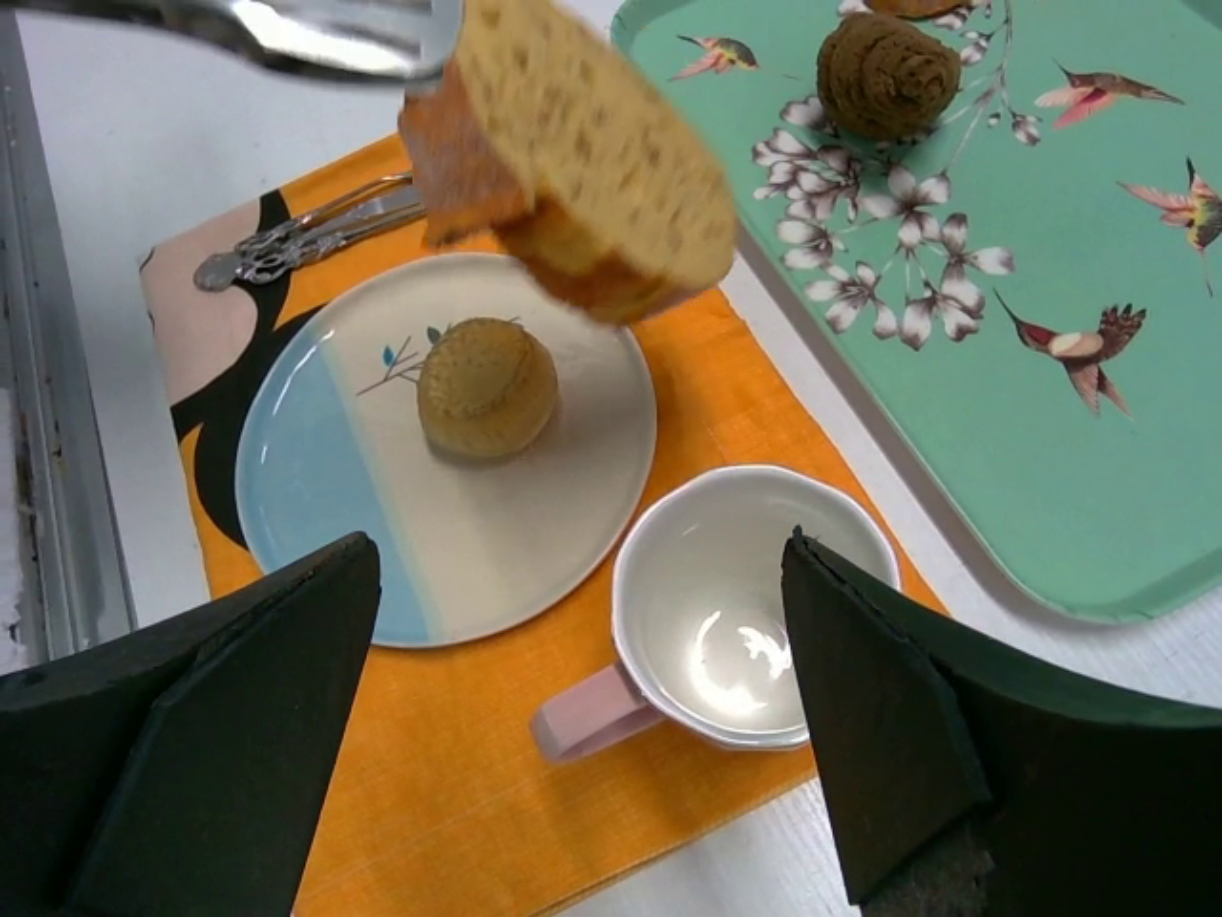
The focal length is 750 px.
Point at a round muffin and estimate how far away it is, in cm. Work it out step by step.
Pixel: (487, 383)
Edge pixels: (487, 318), (487, 463)
Apparent span = 463 − 318 = 145 px
Physical span ≈ 6.6 cm
Depth = focal length × physical span ÷ apparent span = 750 × 6.6 ÷ 145 = 34.1 cm
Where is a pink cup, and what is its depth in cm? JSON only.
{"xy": [755, 602], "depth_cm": 30.9}
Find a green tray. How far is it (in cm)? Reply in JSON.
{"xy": [995, 323], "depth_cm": 36.0}
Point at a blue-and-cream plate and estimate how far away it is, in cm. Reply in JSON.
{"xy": [327, 478], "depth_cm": 36.8}
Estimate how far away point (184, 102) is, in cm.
51.6
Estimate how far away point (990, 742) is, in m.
0.071
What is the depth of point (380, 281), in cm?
40.4
